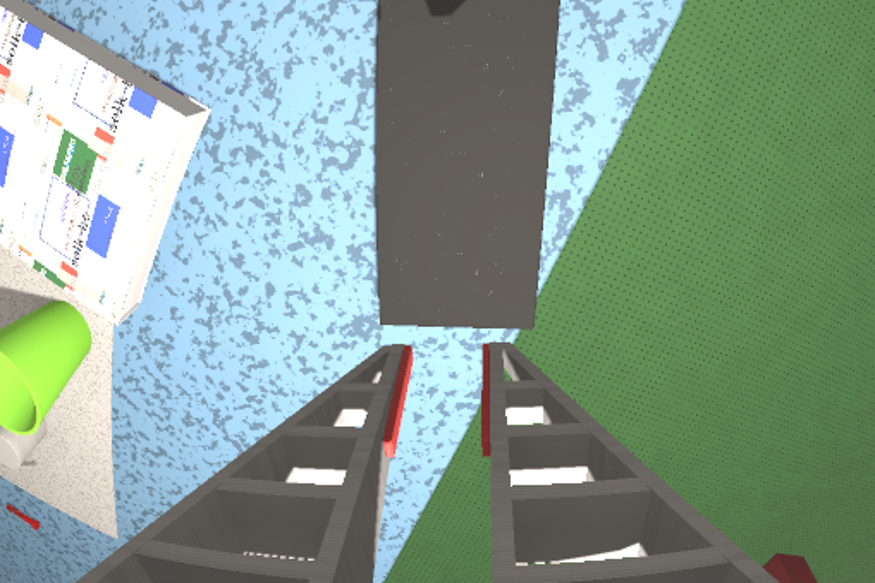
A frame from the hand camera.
If the end effector wanted to touch the book at pixel x=64, y=147, how should it shift along each of its own axes (inches)? -> left by 10.4, up by 1.0 and forward by 7.6
fingertips—the cup at pixel x=36, y=356 distance (inches)? Digits only. -> 14.3
Need the left-right offset of the surface at x=210, y=11 wrt the fingertips. Report lengths in inches. -> left by 6.4
How far ahead along the tool axis is the box at pixel x=463, y=140 from the TCP (inches)? Digits only. -> 7.8
How far to go forward till I'm level with the surface at x=210, y=11 (inches)? Digits only. -> 9.1
In the wrist cam view, is the box at pixel x=463, y=140 up or down from where the gripper points, and by how much (inches)? -> up by 0.4
